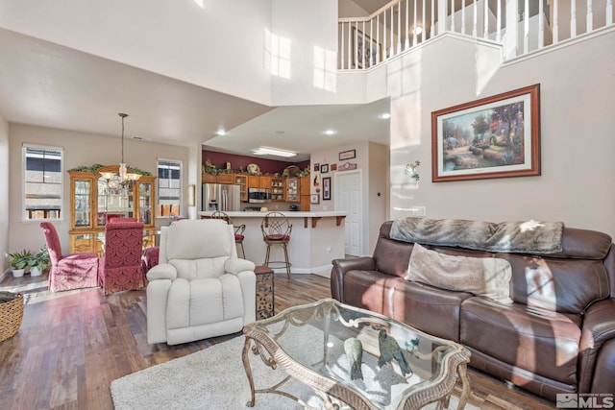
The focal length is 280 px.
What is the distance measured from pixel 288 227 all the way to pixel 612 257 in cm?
394

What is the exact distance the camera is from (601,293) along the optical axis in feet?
6.33

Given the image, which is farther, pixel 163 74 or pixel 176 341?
pixel 163 74

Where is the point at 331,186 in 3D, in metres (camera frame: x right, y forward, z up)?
(0.61, 7.29, 0.48)

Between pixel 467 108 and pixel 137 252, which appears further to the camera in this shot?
pixel 137 252

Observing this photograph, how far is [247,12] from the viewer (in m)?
3.81

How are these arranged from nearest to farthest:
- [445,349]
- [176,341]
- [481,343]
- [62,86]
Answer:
[445,349] < [481,343] < [176,341] < [62,86]

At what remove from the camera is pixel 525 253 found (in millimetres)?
2270

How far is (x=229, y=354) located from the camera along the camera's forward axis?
2.21 meters

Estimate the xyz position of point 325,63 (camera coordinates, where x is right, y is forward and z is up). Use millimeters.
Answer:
(264, 4148, 2095)

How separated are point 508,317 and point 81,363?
3080 millimetres

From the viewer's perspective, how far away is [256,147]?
728 centimetres

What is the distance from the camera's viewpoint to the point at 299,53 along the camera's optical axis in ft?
13.6

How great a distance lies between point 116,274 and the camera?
3.77 meters

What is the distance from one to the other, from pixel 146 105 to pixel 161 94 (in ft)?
1.82

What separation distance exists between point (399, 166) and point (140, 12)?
3429 millimetres

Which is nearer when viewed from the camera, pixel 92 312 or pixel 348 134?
pixel 92 312

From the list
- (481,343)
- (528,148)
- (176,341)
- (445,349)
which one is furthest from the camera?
(528,148)

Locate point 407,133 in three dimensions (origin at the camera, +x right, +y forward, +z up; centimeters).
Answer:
(134, 372, 95)

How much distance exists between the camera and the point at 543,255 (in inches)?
86.7

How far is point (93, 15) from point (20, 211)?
169 inches

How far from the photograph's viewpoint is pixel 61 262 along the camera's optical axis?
3850 mm

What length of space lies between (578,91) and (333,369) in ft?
10.3
